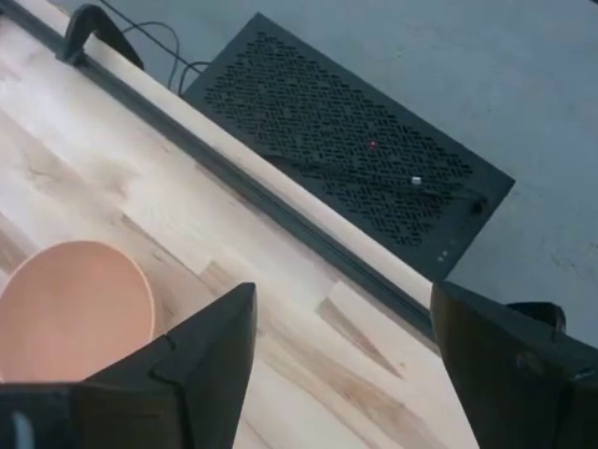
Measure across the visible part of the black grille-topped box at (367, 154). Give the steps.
True size ≈ 59.4 cm
Opposite edges: (224, 50), (476, 233)
Size in the image = √((476 − 224)² + (233 − 50)²) = 311 px
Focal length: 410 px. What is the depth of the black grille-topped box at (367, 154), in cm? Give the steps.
Depth = focal length × true size ÷ size in the image = 410 × 59.4 ÷ 311 = 78.3 cm
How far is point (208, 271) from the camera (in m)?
0.43
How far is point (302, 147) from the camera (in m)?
0.75
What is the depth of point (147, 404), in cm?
4.9
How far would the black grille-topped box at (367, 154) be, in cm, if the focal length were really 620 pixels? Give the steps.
Depth = focal length × true size ÷ size in the image = 620 × 59.4 ÷ 311 = 118.4 cm
